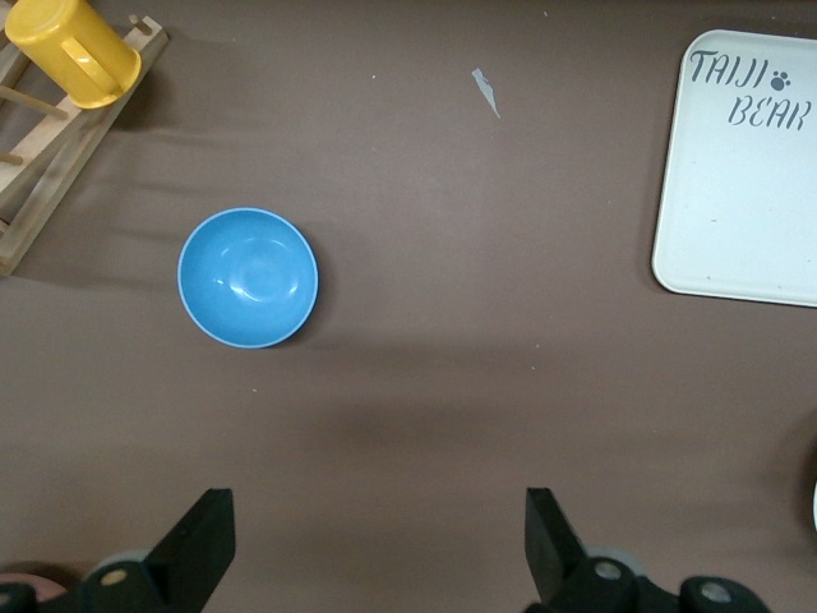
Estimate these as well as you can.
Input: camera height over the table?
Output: 525 millimetres
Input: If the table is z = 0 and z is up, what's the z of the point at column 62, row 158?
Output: 19 millimetres
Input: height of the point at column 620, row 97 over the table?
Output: 0 millimetres
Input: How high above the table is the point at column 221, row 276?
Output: 23 millimetres
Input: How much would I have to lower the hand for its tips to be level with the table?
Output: 369 millimetres
